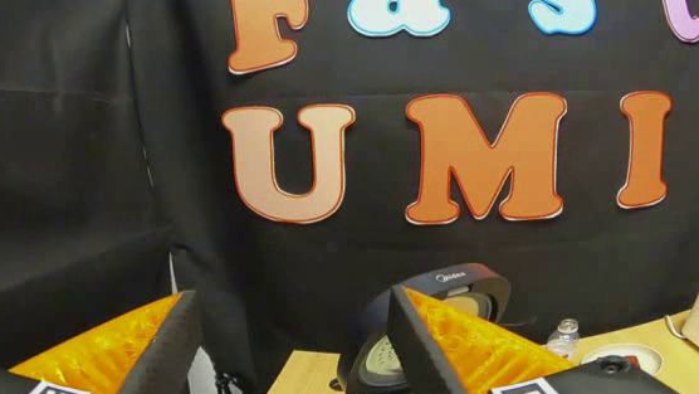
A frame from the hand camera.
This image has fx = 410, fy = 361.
Tell me the distance between the camera and the surface at (267, 150).
A. 0.481 m B. 1.825 m C. 0.937 m
C

Find the distance between the surface at (341, 56) and the camera.
A. 0.257 m B. 0.470 m C. 0.858 m D. 1.566 m
C

What's the camera depth reading for the surface at (48, 20)?
A. 1.292 m B. 0.598 m
B

Does the surface at (123, 4) fall at a range of less than 0.6 m from the camera?
A. Yes B. No
B

Compare the depth of the surface at (259, 371) and the surface at (327, 214). Which is farther?
A. the surface at (327, 214) B. the surface at (259, 371)
B

In this picture, how far from the camera is the surface at (235, 82)?
A. 0.917 m B. 1.313 m
A

how far apart the surface at (235, 82) and the surface at (327, 214)
A. 0.163 m B. 0.101 m C. 0.265 m D. 0.429 m
D

